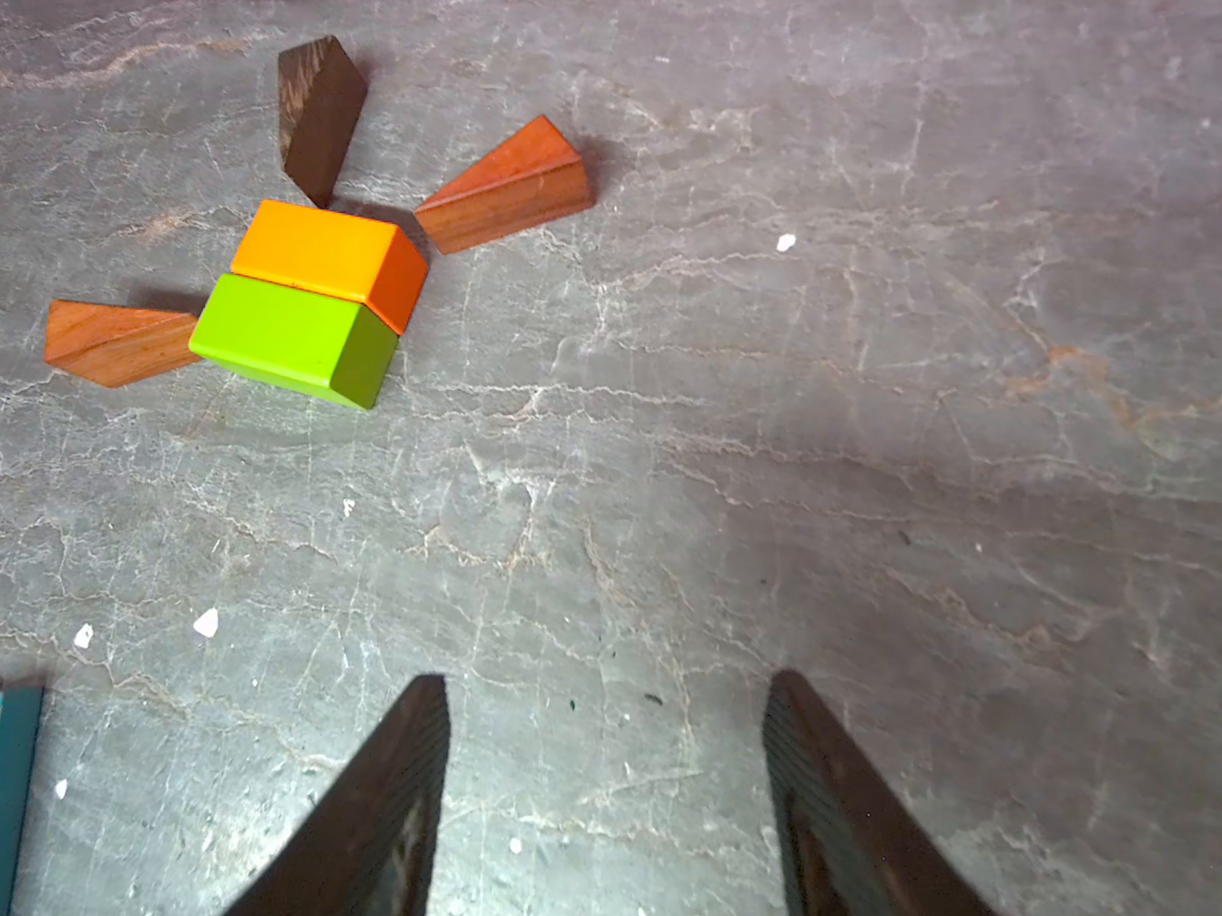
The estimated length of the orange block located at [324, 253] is 7 centimeters.
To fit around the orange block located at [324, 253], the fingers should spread 3 centimeters.
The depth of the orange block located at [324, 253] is 22 centimeters.
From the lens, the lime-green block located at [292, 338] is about 21 centimeters away.
